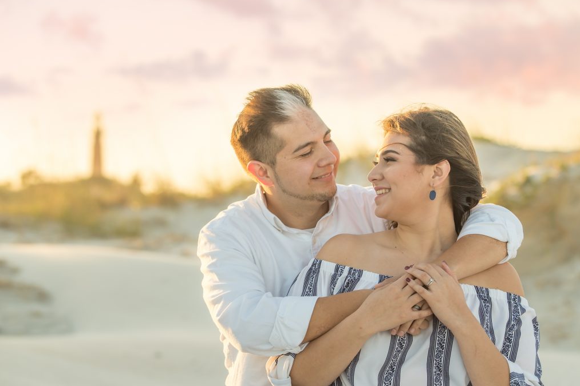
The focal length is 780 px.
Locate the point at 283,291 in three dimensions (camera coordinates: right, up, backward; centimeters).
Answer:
(-3, -43, -333)

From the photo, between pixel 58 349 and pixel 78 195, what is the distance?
7388 millimetres

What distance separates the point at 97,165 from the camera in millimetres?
17759

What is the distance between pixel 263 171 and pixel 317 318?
40.0 inches

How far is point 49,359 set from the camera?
23.9 ft

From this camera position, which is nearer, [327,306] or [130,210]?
[327,306]

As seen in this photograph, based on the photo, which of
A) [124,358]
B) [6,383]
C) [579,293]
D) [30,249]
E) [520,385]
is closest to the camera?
[520,385]

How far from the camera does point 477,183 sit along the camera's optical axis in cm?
320

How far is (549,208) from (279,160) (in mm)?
6655

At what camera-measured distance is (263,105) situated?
3631 millimetres

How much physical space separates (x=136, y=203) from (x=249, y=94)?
1145 centimetres

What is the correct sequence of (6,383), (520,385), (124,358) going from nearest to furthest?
(520,385)
(6,383)
(124,358)

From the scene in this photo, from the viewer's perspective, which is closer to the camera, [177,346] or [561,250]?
[177,346]

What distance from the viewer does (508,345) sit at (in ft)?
9.55

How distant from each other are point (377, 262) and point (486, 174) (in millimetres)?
10577

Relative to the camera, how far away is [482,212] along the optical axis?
321 centimetres

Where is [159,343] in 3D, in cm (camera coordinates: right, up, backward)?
(-132, -152, -790)

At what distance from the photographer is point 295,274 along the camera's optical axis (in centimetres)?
337

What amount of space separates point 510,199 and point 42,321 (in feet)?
18.8

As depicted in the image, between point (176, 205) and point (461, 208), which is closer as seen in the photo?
point (461, 208)

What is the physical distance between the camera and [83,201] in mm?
14574

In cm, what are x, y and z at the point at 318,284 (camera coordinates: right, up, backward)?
(11, -36, -308)

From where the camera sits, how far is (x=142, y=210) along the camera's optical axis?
1473 cm
